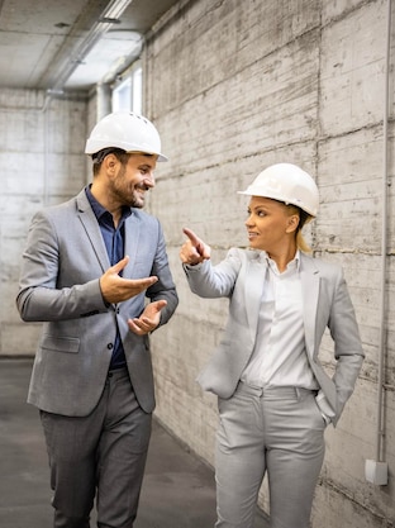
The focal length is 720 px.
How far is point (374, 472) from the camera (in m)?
2.742
